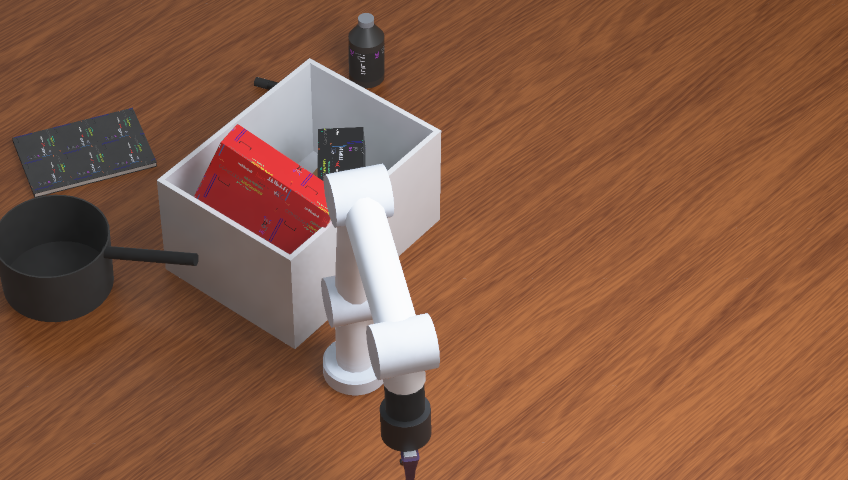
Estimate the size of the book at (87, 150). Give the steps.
True size ≈ 23.2 cm
Edge pixels: (23, 167), (145, 136)
Size in the image = √((145 − 23)² + (167 − 136)²) = 126 px
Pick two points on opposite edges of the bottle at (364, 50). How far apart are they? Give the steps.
True size ≈ 6.8 cm
Edge pixels: (348, 50), (384, 50)
Size in the image = 384 − 348 = 36 px
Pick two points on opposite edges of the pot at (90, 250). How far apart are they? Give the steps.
True size ≈ 19.4 cm
Edge pixels: (65, 195), (109, 293)
Size in the image = √((109 − 65)² + (293 − 195)²) = 107 px
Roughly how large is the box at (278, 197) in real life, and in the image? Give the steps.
True size ≈ 22.3 cm
Edge pixels: (213, 158), (326, 226)
Size in the image = √((326 − 213)² + (226 − 158)²) = 132 px
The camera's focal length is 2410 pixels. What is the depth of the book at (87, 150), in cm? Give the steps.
Distance = focal length × true size ÷ size in the image = 2410 × 23.2 ÷ 126 = 443.7 cm
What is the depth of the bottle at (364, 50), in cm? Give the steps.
Distance = focal length × true size ÷ size in the image = 2410 × 6.8 ÷ 36 = 455.2 cm
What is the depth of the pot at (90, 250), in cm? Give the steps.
Distance = focal length × true size ÷ size in the image = 2410 × 19.4 ÷ 107 = 437.0 cm
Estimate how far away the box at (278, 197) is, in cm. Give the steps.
Distance = focal length × true size ÷ size in the image = 2410 × 22.3 ÷ 132 = 407.1 cm
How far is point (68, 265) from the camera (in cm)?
425.4
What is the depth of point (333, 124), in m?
4.37
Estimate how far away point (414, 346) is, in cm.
354.6
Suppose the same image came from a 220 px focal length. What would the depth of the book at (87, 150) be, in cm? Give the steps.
Distance = focal length × true size ÷ size in the image = 220 × 23.2 ÷ 126 = 40.5 cm
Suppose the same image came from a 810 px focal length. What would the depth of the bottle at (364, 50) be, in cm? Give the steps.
Distance = focal length × true size ÷ size in the image = 810 × 6.8 ÷ 36 = 153.0 cm
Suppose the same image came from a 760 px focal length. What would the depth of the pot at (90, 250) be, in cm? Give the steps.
Distance = focal length × true size ÷ size in the image = 760 × 19.4 ÷ 107 = 137.8 cm
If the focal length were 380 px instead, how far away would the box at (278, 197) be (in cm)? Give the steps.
Distance = focal length × true size ÷ size in the image = 380 × 22.3 ÷ 132 = 64.2 cm
